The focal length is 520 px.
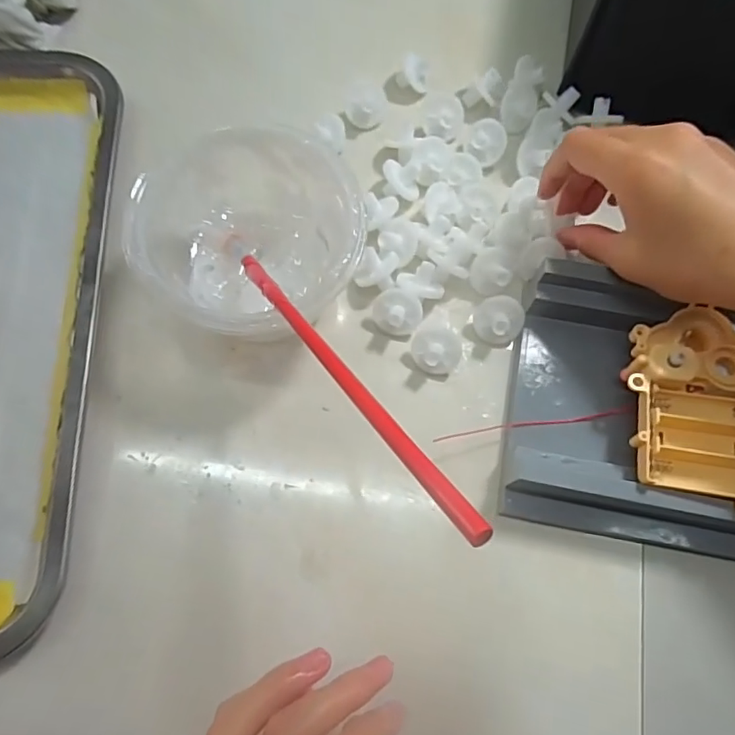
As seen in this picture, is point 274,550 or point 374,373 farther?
point 374,373

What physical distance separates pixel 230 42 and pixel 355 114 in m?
0.116

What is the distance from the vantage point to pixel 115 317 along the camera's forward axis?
0.292m

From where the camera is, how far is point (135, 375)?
29.0cm

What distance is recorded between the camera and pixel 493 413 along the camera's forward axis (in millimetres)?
295

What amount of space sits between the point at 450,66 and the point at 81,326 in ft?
1.006

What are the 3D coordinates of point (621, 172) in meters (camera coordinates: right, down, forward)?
(0.118, -0.090, 0.249)

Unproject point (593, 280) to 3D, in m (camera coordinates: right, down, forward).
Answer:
(0.122, -0.046, 0.286)

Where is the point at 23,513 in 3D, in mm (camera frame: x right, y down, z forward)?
(-177, 76, 263)

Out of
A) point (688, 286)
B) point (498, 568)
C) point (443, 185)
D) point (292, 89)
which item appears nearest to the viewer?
point (688, 286)

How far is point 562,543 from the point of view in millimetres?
274

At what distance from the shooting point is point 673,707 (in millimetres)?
248

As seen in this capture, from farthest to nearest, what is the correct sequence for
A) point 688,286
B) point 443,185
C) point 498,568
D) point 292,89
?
point 292,89, point 443,185, point 498,568, point 688,286

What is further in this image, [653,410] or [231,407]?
[231,407]

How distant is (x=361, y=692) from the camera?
0.642 feet

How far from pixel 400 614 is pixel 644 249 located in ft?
0.709

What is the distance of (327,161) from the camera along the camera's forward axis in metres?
0.272

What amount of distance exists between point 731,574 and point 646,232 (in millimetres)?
186

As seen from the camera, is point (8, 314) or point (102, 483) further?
point (8, 314)

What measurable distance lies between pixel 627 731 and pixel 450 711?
0.087 m

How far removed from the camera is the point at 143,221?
0.260m

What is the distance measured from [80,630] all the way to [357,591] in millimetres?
137

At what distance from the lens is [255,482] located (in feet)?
0.907
